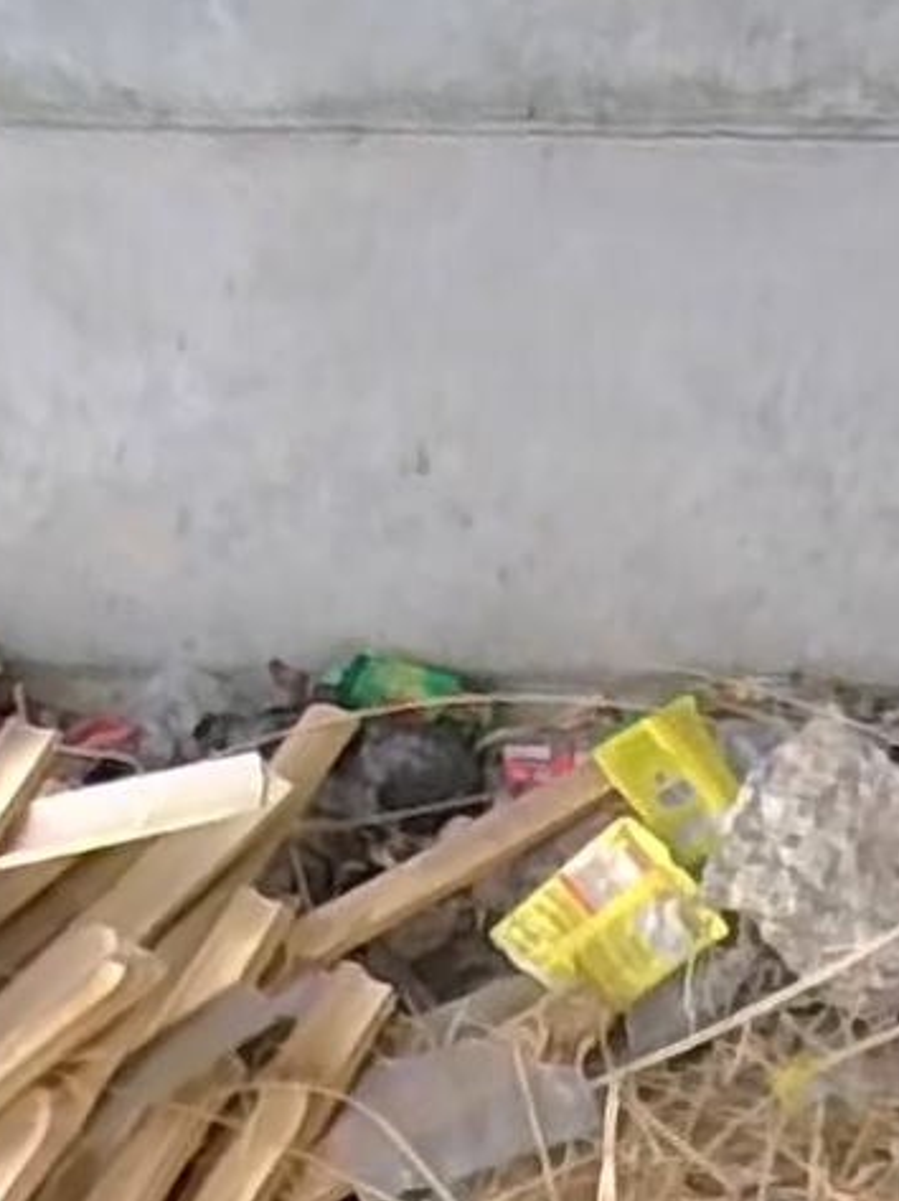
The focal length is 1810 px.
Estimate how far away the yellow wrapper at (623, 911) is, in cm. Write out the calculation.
Edges: (516, 969), (662, 842)
Real size ≈ 12.4 cm
Apparent size = √((662 − 516)² + (969 − 842)²) = 194 px
Distance from the camera = focal length × real size / apparent size = 1810 × 12.4 / 194 = 115.7 cm
